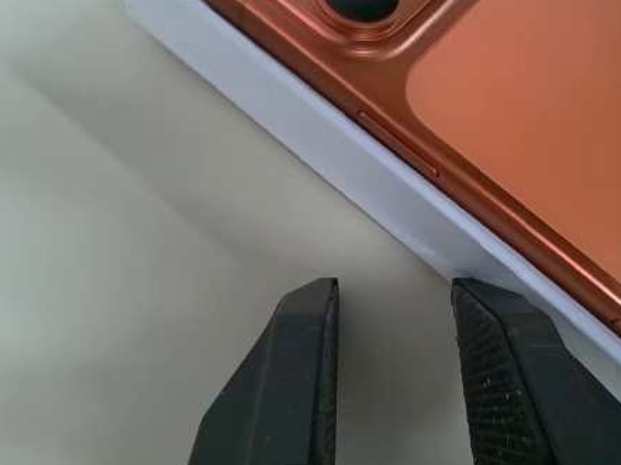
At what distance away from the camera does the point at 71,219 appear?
3.91 inches

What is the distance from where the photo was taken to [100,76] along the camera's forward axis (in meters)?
0.108

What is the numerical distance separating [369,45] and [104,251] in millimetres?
57

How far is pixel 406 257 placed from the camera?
0.105 metres

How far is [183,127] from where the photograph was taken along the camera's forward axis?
108 millimetres

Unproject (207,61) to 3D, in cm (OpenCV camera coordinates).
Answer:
(-1.8, -3.1, 10.2)

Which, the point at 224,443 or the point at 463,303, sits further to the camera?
the point at 463,303

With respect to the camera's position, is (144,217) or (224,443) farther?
(144,217)

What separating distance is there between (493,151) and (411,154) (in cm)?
1.4

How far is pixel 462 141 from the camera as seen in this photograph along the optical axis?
0.291ft

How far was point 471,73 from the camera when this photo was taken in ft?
0.311

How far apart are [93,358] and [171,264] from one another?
0.065ft

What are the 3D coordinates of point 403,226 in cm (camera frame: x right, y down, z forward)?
(1.7, -0.1, 9.9)

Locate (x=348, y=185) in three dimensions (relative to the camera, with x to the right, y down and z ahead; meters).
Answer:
(0.007, -0.008, 0.099)

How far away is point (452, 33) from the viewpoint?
0.316 ft

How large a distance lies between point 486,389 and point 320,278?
32mm

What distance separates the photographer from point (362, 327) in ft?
0.328

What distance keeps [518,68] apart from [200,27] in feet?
0.184

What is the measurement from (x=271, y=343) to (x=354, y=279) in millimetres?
34

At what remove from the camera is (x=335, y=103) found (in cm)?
9.0
